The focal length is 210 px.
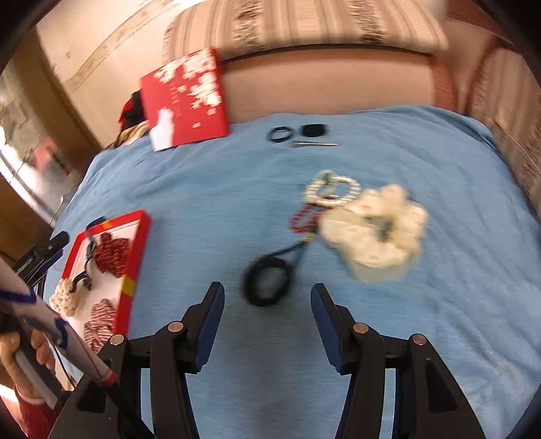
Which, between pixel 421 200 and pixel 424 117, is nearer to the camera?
pixel 421 200

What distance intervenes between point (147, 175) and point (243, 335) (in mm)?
435

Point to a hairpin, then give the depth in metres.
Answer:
(314,144), 0.337 metres

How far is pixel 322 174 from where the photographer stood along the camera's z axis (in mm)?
291

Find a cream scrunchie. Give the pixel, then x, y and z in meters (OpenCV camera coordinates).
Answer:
[375, 232], at (0.119, -0.001, 0.205)

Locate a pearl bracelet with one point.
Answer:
(331,192)

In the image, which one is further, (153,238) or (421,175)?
(153,238)

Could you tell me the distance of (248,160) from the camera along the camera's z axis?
35.1 centimetres

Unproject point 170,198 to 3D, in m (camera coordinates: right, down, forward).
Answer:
(-0.176, -0.065, 0.349)

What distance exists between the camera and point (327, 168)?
298 millimetres

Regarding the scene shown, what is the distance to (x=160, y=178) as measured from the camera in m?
0.38

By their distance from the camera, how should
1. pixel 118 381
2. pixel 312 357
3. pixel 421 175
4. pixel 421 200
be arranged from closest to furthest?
1. pixel 118 381
2. pixel 312 357
3. pixel 421 200
4. pixel 421 175

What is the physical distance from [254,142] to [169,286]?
308 mm

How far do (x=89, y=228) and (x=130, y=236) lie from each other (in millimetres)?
151

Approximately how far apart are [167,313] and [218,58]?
0.51 m

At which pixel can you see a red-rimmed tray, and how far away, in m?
(135,256), 0.274 m

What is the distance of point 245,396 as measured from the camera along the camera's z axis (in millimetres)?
158

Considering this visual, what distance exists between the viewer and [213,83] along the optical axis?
359mm

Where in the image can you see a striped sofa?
[304, 26]

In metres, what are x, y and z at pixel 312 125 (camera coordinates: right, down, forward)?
(0.090, -0.210, 0.359)

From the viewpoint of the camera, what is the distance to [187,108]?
1.330 feet

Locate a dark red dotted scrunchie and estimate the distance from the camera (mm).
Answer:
[110,254], 271 mm

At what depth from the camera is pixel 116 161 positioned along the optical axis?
540 mm
